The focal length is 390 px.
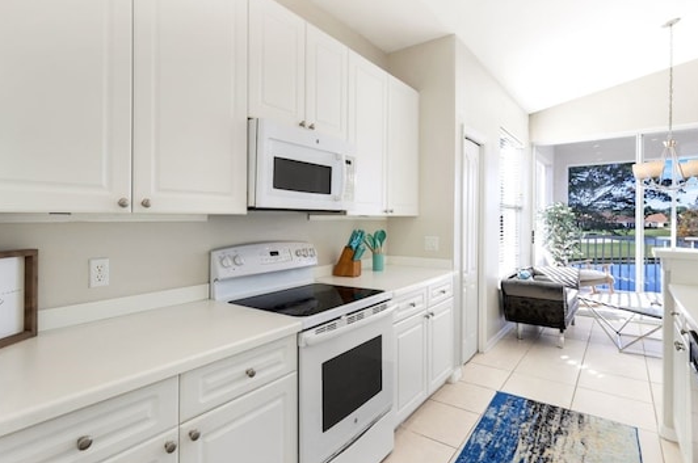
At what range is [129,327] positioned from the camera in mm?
1434

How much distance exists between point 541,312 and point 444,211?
1.71 metres

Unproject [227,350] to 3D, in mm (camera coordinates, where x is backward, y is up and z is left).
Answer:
(-1254, -393, 402)

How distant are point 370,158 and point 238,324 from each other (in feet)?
5.24

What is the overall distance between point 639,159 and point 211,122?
5.81 metres

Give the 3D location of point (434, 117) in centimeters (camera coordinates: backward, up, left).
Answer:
(-327, 96, -71)

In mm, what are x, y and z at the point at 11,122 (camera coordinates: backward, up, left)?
(-1042, 309, 960)

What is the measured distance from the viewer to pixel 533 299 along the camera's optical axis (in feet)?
13.2

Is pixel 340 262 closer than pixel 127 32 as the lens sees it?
No

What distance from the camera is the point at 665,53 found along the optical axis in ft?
14.1

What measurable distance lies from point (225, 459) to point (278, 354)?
15.1 inches

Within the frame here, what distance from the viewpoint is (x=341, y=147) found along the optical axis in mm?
2292

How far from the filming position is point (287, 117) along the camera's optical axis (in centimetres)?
198

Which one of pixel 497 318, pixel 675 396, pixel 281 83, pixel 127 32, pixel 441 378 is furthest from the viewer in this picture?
pixel 497 318

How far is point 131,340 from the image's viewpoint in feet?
4.23

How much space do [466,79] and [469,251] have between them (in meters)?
1.52

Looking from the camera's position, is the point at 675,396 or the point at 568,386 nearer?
the point at 675,396

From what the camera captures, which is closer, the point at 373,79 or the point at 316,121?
the point at 316,121

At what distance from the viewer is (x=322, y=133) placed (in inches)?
87.6

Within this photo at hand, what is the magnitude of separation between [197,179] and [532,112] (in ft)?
18.2

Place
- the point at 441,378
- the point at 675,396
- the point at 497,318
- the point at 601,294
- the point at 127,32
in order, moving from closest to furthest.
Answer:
the point at 127,32 → the point at 675,396 → the point at 441,378 → the point at 497,318 → the point at 601,294

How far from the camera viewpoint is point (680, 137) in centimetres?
506

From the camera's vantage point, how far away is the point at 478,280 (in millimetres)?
3795
